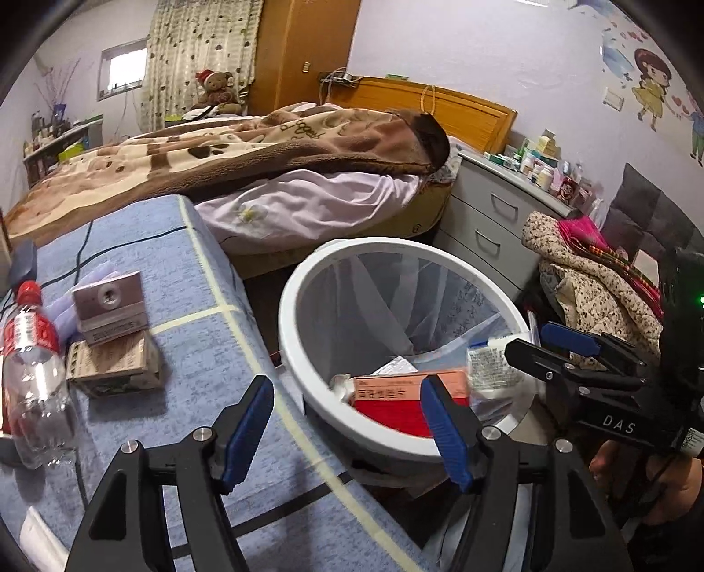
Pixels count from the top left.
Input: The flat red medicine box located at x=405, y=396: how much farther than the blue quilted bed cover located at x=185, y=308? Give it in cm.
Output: 5.6cm
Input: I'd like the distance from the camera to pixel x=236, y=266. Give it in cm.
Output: 53.9cm
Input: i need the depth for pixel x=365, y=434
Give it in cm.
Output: 14.7cm
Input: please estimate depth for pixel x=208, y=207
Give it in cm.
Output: 44.8cm
